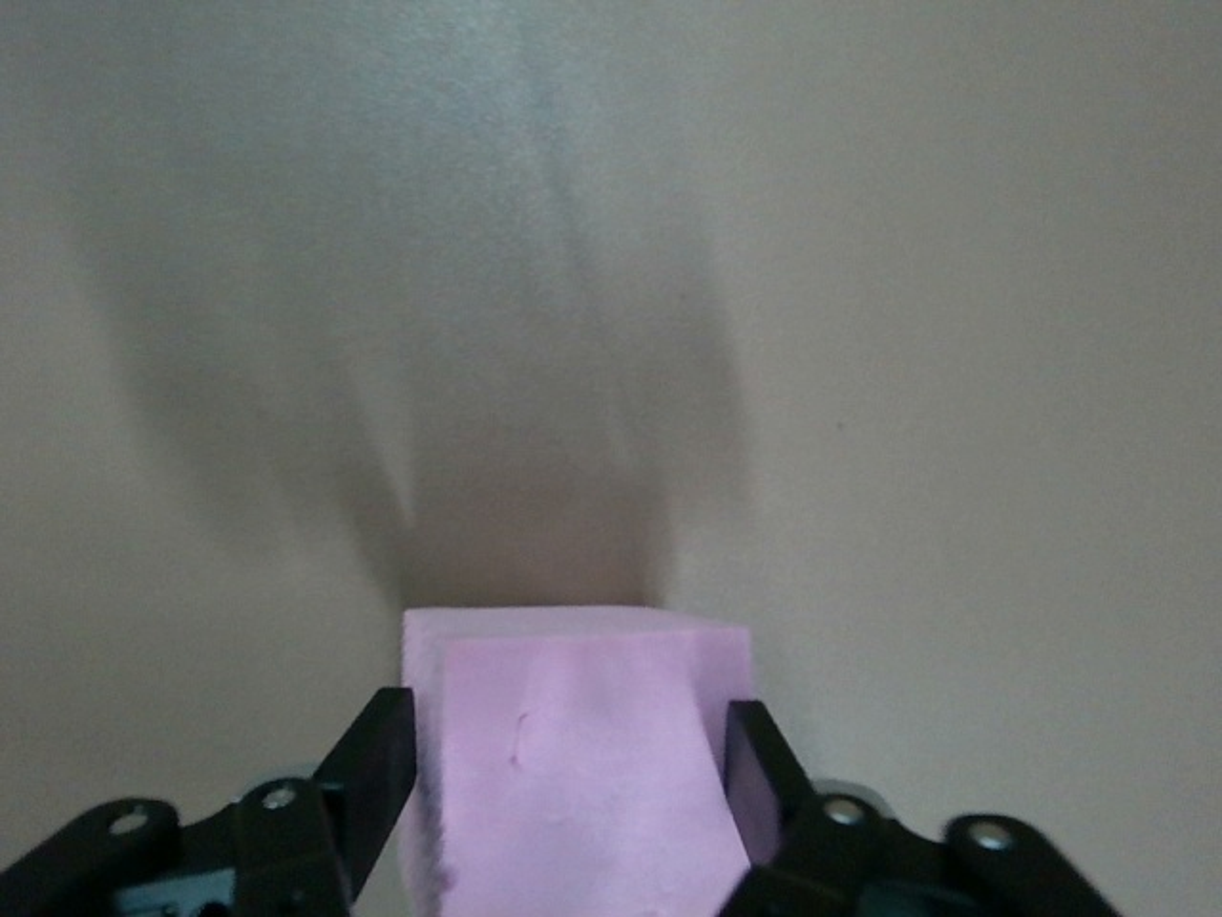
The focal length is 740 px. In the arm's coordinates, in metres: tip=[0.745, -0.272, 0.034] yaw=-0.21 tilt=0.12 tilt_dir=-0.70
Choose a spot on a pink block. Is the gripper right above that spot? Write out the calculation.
Pink block: pixel (566, 801)
Where the gripper would land: (570, 746)
Gap right in the image ≈ -0.002 m
Gap up in the image ≈ -0.001 m
Image right, in the arm's axes = (cos(yaw), sin(yaw)) = (cos(-0.21), sin(-0.21)) = (0.978, -0.208)
Image up, in the arm's axes = (-sin(yaw), cos(yaw)) = (0.208, 0.978)
Move = gap right × image right + gap up × image up = -0.002 × (0.978, -0.208) + (-0.001) × (0.208, 0.978) = (-0.002, -0.001) m
Target = tip + move = (0.745, -0.272) + (-0.002, -0.001) = (0.743, -0.273) m
Distance to move = √((-0.002)² + (-0.001)²) = 0.002 m
Lined up (within 0.02 m)? 0.002 < 0.02, so yes
